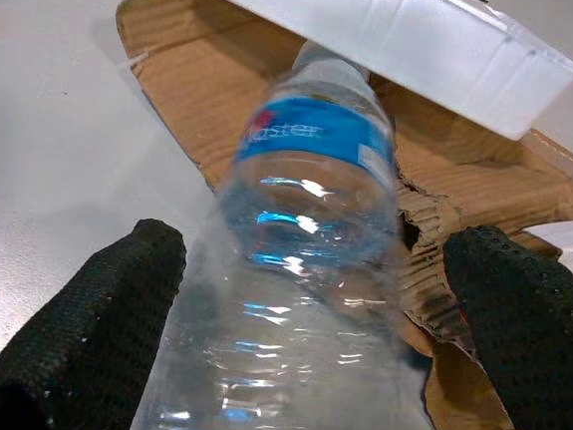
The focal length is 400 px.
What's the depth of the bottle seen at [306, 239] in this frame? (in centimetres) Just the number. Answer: 10.3
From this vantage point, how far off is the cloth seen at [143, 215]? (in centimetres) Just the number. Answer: not visible
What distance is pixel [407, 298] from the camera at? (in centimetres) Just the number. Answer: 12.2
